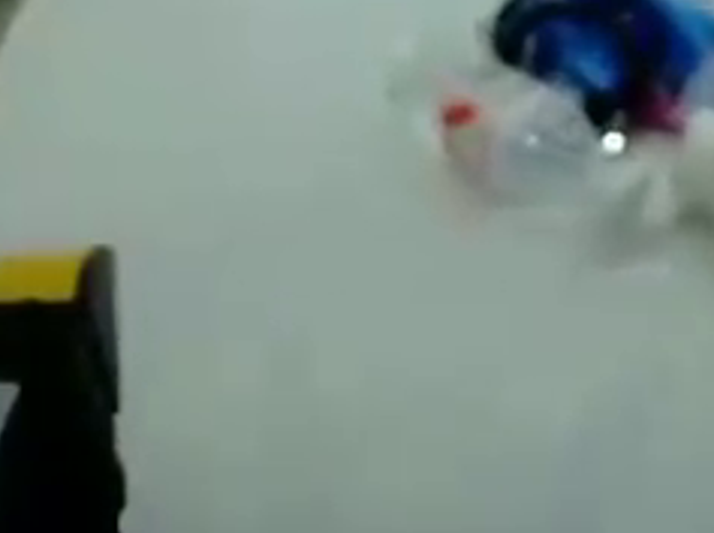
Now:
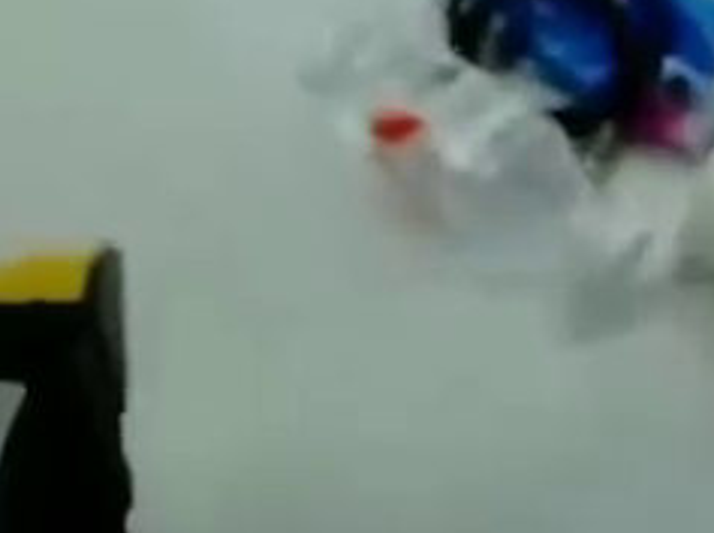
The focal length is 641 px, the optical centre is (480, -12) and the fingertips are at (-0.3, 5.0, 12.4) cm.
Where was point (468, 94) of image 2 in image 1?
[512, 87]
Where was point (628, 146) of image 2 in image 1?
[635, 127]
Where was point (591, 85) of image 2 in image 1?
[606, 85]
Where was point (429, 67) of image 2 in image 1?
[483, 71]
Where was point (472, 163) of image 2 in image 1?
[520, 135]
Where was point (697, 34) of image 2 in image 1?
[686, 43]
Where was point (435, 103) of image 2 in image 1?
[488, 94]
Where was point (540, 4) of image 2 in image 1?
[564, 26]
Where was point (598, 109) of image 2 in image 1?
[612, 102]
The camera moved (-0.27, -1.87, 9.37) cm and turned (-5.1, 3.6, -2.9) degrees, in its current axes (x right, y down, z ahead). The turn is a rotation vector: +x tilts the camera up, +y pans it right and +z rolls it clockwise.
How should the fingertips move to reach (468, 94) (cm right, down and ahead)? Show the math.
In image 1: (512, 87)
Lens distortion: small
Without the rotation = (512, 87) rotated by (5.1, -3.6, 2.9) degrees = (468, 30)
Parallax in y = 30 - 94 = -64 px
Pixels from centre = 30 - (-12) = 42 px
Depth = (focal length × move down - pixels from centre × move ahead) / parallax = (641 × (-1.87) - 42 × 9.37) / (-64) = (-1198.67 - 393.54) / (-64) = -1592.21 / (-64) = 24.9 cm
Right of the camera = (x - centre x) × depth / focal length = (468 - 480) × 24.9 / 641 = -0.5 cm
Down from the camera = (y - centre y) × depth / focal length = (94 - (-12)) × 24.9 / 641 = 4.1 cm
Offset = (right, down, depth) - fingertips = (-0.5, 4.1, 24.9) - (-0.3, 5.0, 12.4) = (-0.2, -0.9, 12.5) cm
Between the fingers? no
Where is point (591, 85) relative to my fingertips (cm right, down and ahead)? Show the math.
In image 1: (606, 85)
Lens distortion: small
Without the rotation = (606, 85) rotated by (5.1, -3.6, 2.9) degrees = (560, 32)
Parallax in y = 32 - 85 = -53 px
Pixels from centre = 32 - (-12) = 44 px
Depth = (focal length × move down - pixels from centre × move ahead) / parallax = (641 × (-1.87) - 44 × 9.37) / (-53) = (-1198.67 - 412.28) / (-53) = -1610.95 / (-53) = 30.4 cm
Right of the camera ≈ 5.4 cm
Down from the camera ≈ 4.7 cm
Offset = (right, down, depth) - fingertips = (5.4, 4.7, 30.4) - (-0.3, 5.0, 12.4) = (5.7, -0.3, 18.0) cm
Between the fingers? no
